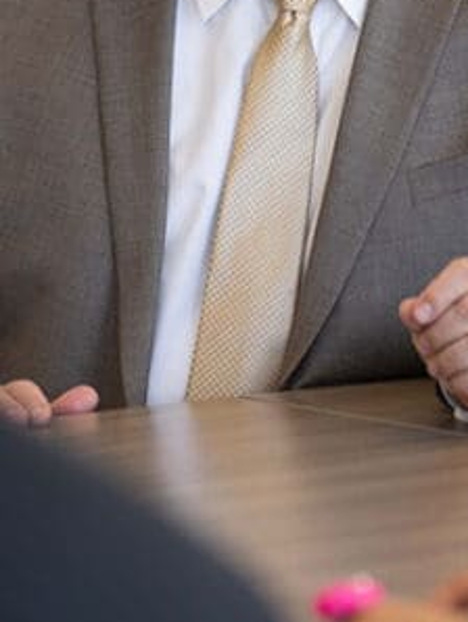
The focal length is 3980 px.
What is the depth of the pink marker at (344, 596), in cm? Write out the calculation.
Opposite edges: (315, 615), (382, 586)
True span parallel to the image plane ≈ 2.8 cm
Apparent span = √((382 − 315)² + (615 − 586)²) = 73 px
Depth = focal length × true span ÷ apparent span = 3980 × 2.8 ÷ 73 = 152.7 cm
